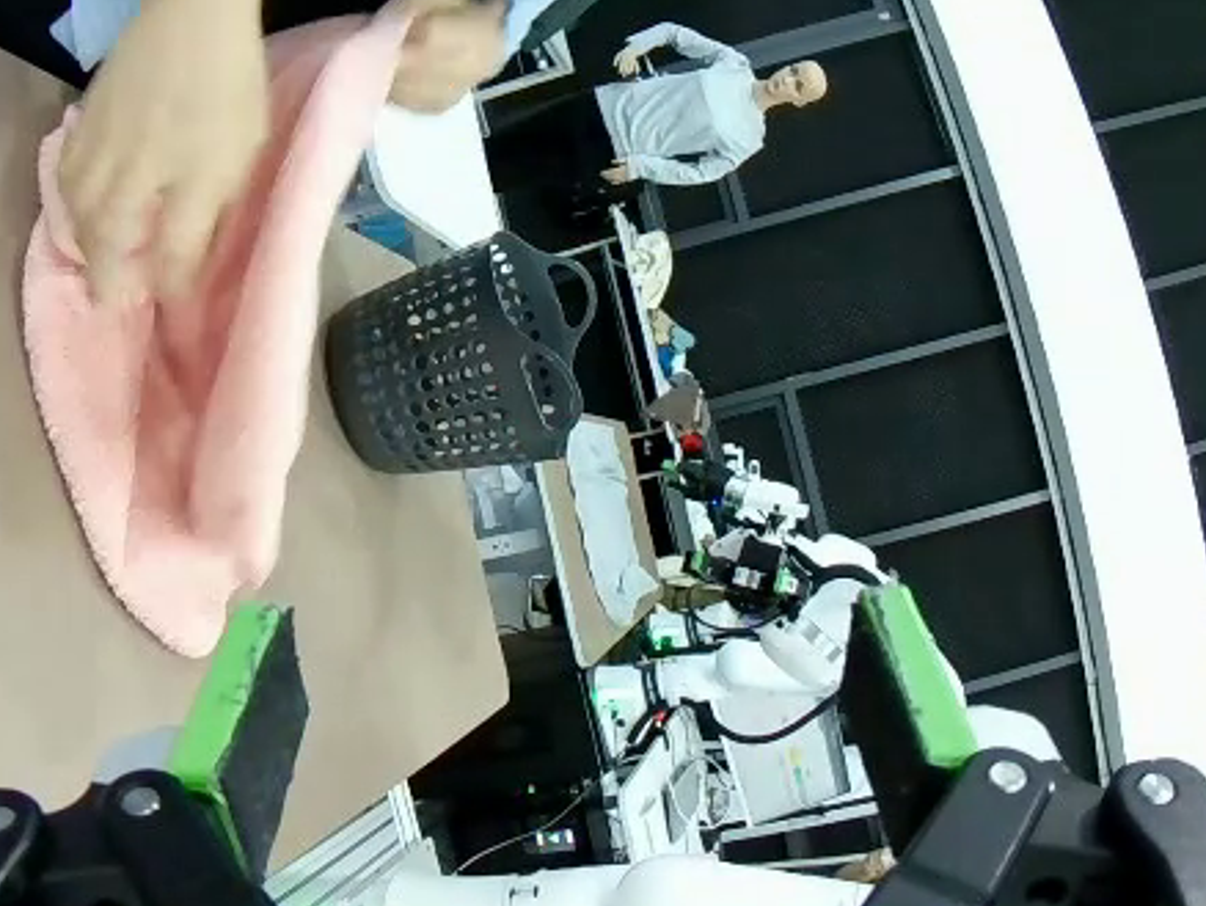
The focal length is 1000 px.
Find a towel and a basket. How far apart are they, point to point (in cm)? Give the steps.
Towel: at (169, 400), depth: about 64.2 cm
Basket: at (450, 359), depth: about 92.7 cm
Difference in the image plane: about 16.1 cm
Depth difference = 92.7 - 64.2 = 28.5 cm
Distance = sqrt(difference in the image plane^2 + depth difference^2) = sqrt(16.1^2 + 28.5^2) = 32.7 cm
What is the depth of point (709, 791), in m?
2.90
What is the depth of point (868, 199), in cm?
486.7
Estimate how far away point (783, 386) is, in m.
4.89
